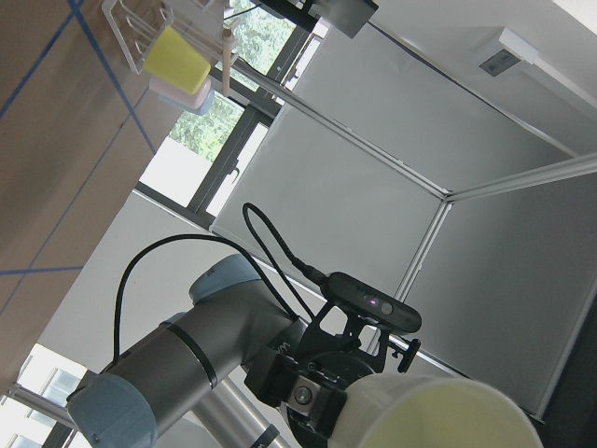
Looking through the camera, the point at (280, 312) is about 483 mm away.
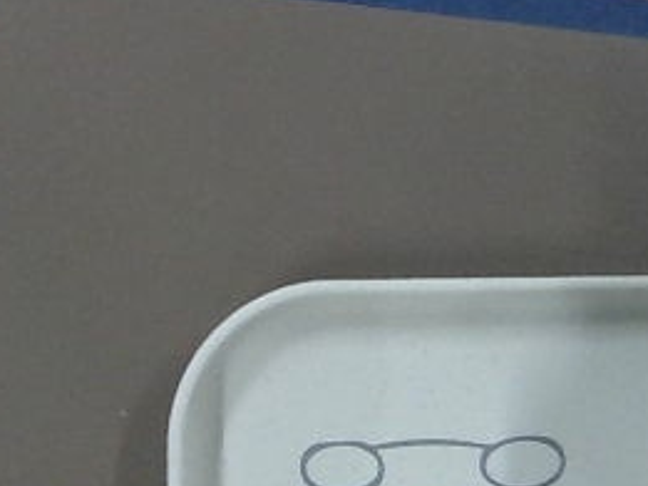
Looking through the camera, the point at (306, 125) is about 264 mm away.
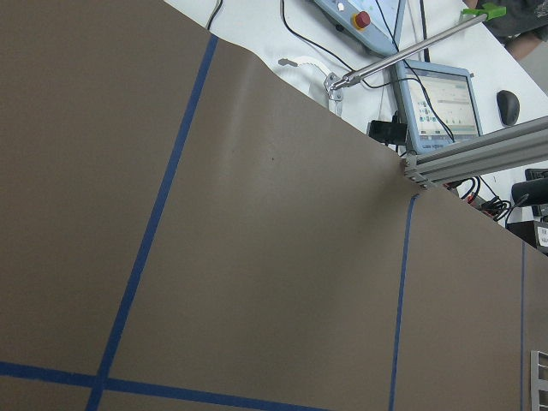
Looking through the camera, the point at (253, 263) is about 465 mm away.
